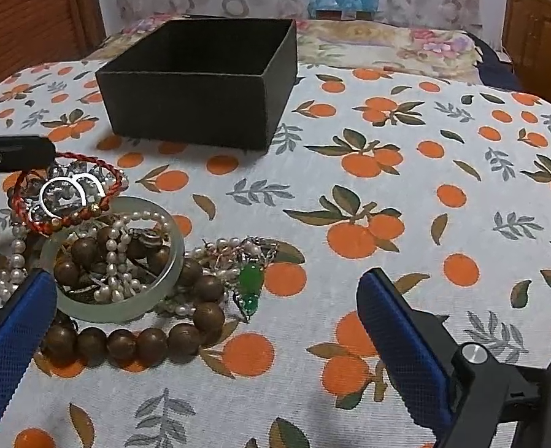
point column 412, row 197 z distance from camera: 22.2 centimetres.
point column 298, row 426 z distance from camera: 13.5 centimetres.
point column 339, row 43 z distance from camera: 119.0 centimetres.
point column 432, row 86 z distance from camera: 31.9 centimetres.
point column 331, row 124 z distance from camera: 28.0 centimetres.
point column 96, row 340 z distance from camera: 14.6 centimetres.
